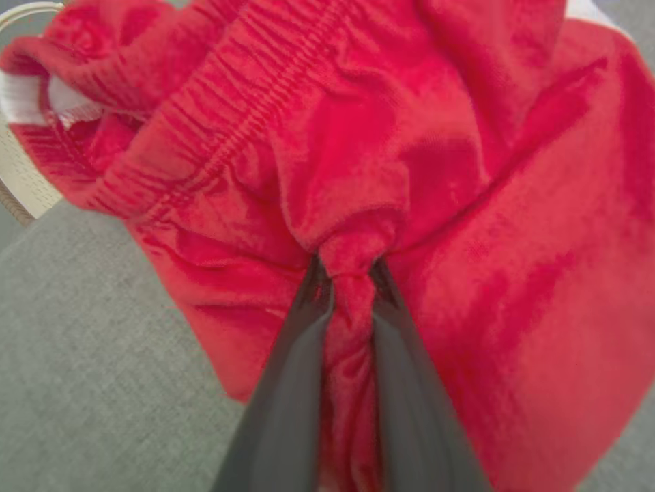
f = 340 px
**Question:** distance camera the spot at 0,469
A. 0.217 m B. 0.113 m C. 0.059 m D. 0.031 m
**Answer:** B

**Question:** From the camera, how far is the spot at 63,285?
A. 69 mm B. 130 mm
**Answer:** B

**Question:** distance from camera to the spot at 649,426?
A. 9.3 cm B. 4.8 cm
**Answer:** A

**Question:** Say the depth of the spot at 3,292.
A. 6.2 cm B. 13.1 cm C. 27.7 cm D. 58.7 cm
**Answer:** B

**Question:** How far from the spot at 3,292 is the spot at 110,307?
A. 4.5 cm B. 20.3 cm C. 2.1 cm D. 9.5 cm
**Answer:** A

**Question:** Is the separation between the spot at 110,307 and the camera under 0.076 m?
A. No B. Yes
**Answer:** A

